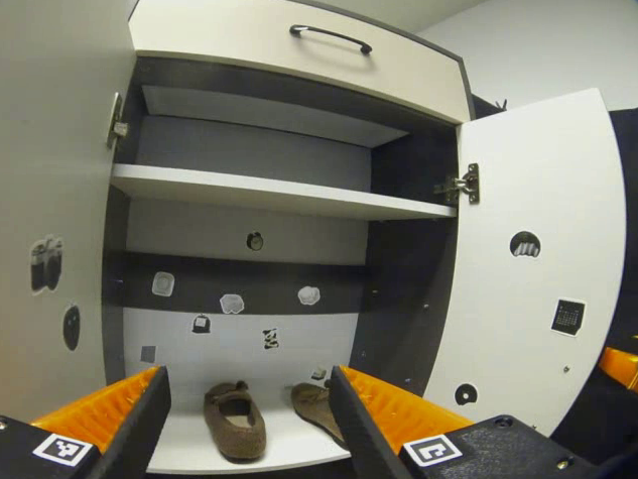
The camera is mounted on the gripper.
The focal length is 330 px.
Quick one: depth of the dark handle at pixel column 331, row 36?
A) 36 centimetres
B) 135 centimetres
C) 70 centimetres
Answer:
A
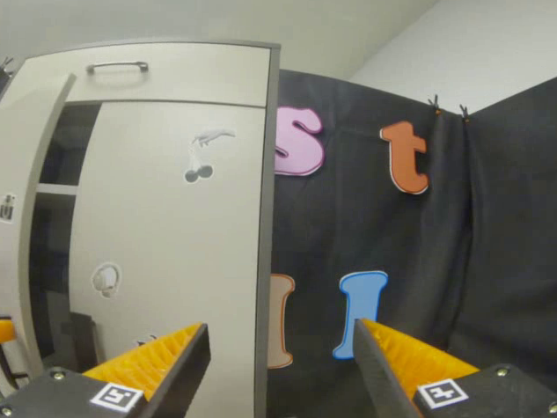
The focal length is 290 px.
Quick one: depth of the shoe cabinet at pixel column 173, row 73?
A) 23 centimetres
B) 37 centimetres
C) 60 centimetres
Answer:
B
